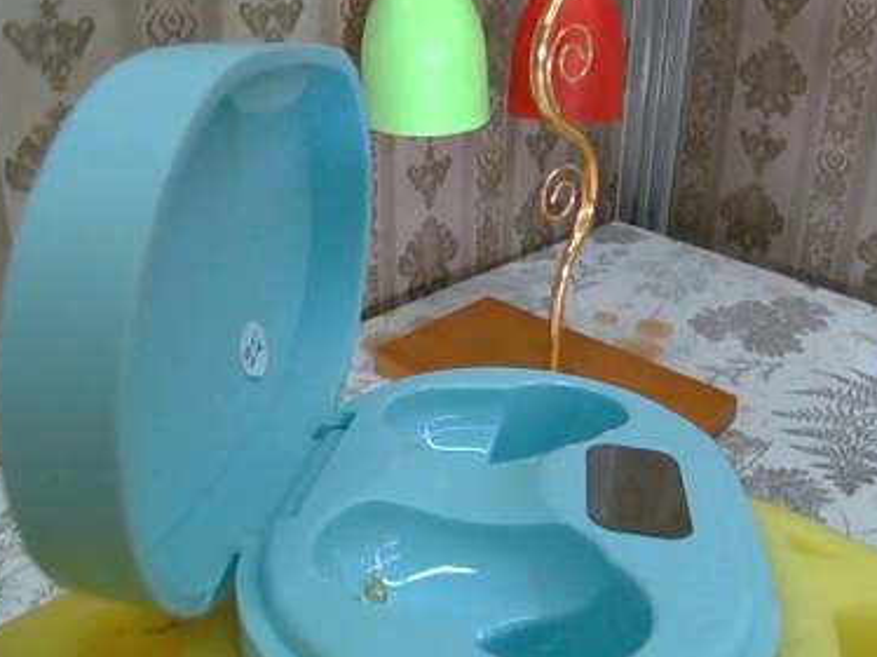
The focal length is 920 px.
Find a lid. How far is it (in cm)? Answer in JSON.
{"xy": [186, 285], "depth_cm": 7.0}
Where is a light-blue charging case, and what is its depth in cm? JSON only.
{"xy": [596, 637], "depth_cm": 6.4}
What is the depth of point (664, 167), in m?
0.94
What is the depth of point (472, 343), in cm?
64.0
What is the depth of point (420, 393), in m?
0.10
